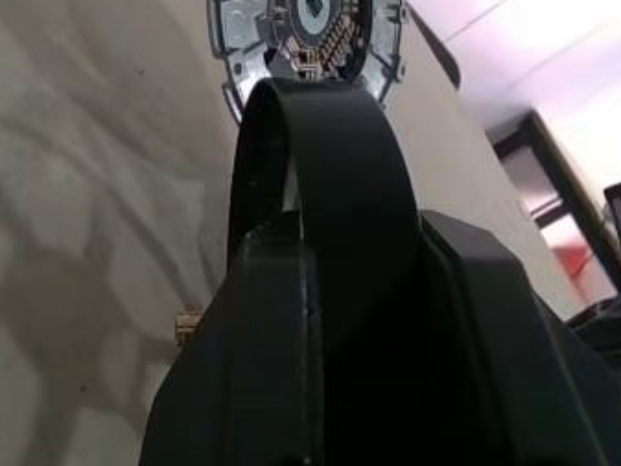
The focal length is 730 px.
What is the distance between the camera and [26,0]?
16.5cm

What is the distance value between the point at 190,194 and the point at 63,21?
0.174ft

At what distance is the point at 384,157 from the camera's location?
92 millimetres

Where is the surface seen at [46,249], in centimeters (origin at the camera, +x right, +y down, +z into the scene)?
(-4.8, 0.3, 13.4)

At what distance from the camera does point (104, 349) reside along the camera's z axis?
13.5cm

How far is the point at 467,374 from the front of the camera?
6.7 centimetres

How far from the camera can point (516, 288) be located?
0.243 ft

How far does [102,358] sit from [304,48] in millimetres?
94

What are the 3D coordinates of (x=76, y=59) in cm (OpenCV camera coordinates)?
(-5.6, -4.2, 17.2)

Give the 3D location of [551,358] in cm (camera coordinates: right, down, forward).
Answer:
(2.2, 1.1, 6.7)

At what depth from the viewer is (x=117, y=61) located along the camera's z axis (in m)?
0.187

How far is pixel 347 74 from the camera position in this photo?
0.666 ft

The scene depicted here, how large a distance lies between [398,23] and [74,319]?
13.2 centimetres

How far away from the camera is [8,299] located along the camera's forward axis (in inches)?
4.79

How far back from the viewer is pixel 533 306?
0.072 metres

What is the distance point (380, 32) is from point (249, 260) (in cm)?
14.7
